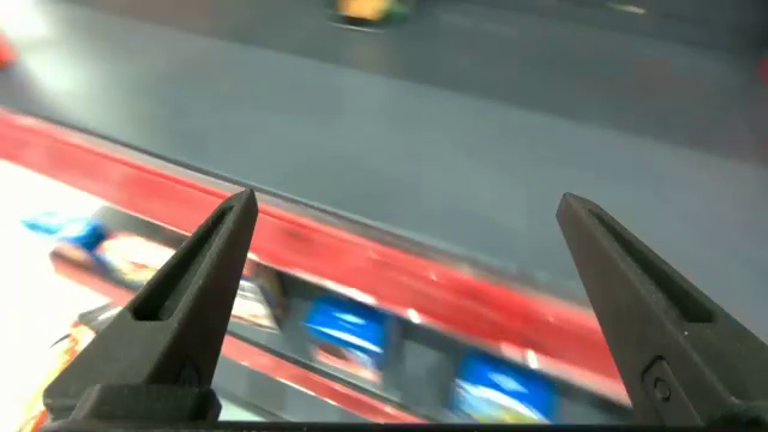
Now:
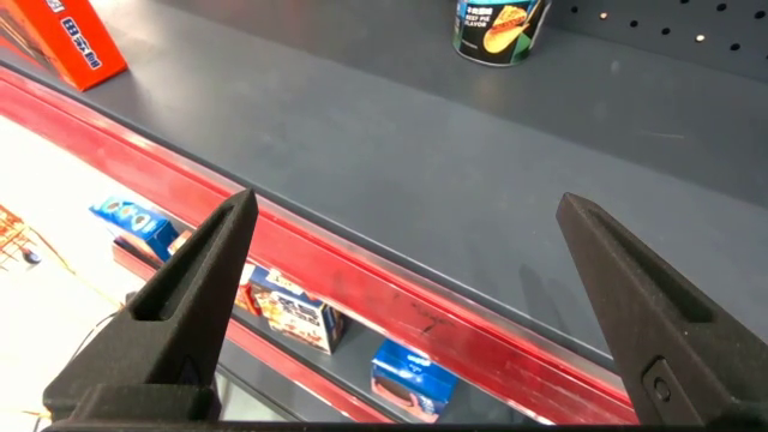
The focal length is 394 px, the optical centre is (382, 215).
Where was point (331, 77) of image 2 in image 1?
[220, 51]
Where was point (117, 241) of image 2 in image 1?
[54, 252]
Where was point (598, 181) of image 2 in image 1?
[455, 114]
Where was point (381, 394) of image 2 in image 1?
[323, 360]
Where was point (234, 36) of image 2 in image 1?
[128, 23]
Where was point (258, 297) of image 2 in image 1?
hidden
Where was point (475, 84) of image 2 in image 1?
[353, 46]
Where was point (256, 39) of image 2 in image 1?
[149, 24]
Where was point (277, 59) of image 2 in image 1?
[169, 40]
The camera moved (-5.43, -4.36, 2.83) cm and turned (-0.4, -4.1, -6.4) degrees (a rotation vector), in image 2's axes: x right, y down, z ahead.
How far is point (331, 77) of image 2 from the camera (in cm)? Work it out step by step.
Match in image 1: (220, 51)
Lens distortion: small
Corrected for the turn = (220, 51) rotated by (0.4, 4.1, 6.4) degrees = (270, 37)
Shift in x = 270 − 331 = -61 px
Pixels from centre = 270 − 382 = -112 px
Depth = (focal length × move right − pixels from centre × move ahead) / shift = (394 × (-5.43) − (-112) × 2.83) / (-61) = (-2139.42 − (-316.96)) / (-61) = -1822.46 / (-61) = 29.9 cm
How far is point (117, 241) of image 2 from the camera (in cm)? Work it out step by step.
Match in image 1: (54, 252)
Lens distortion: small
Corrected for the turn = (54, 252) rotated by (0.4, 4.1, 6.4) degrees = (97, 214)
Shift in y = 214 − 241 = -27 px
Pixels from centre = 214 − 215 = -1 px
Depth = (focal length × move down − pixels from centre × move ahead) / shift = (394 × (-4.36) − (-1) × 2.83) / (-27) = (-1717.84 − (-2.83)) / (-27) = -1715.01 / (-27) = 63.5 cm
